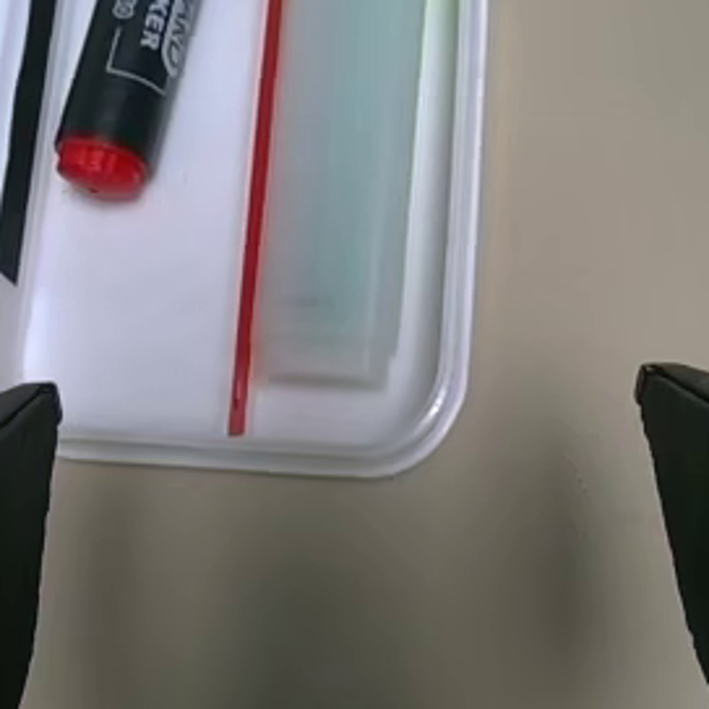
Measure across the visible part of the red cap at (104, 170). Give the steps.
True size: about 1.5 cm
Opposite edges: (62, 156), (143, 183)
Size in the image = sqrt((143 - 62)^2 + (183 - 156)^2) = 85 px
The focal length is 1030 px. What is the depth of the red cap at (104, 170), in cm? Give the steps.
Depth = focal length * true size / size in the image = 1030 * 1.5 / 85 = 18.2 cm
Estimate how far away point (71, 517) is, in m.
0.187
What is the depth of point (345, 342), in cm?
17.8
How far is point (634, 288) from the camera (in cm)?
17.8
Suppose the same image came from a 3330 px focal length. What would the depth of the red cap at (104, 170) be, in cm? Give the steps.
Depth = focal length * true size / size in the image = 3330 * 1.5 / 85 = 58.8 cm
